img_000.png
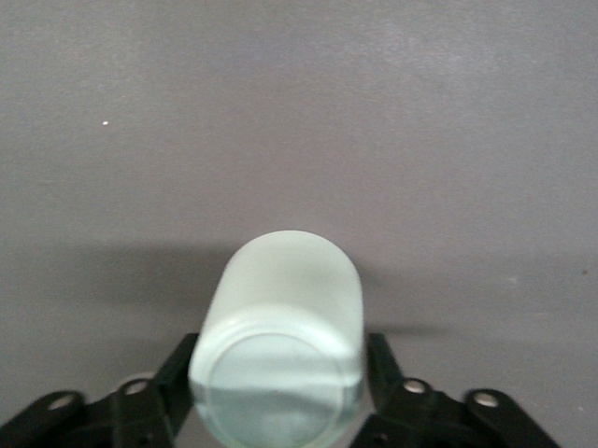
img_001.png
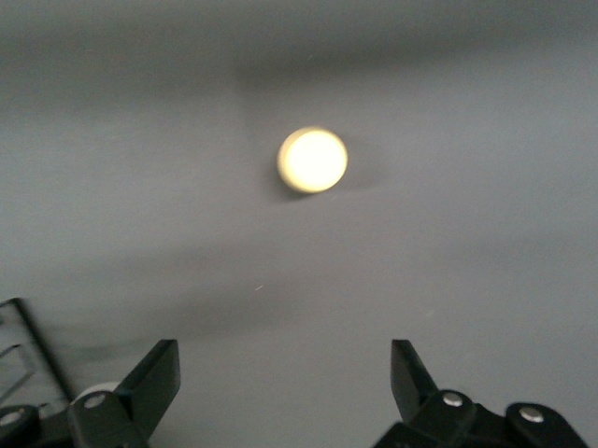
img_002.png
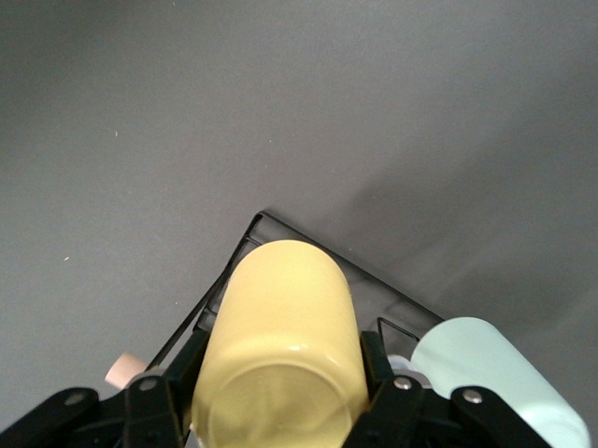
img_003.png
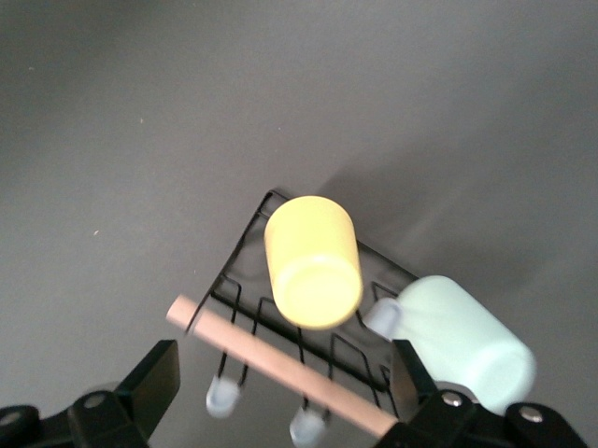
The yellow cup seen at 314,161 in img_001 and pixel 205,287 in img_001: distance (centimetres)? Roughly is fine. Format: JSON {"value_cm": 22}
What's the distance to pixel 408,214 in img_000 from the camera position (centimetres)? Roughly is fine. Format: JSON {"value_cm": 19}
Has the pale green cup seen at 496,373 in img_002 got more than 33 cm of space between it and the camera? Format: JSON {"value": false}
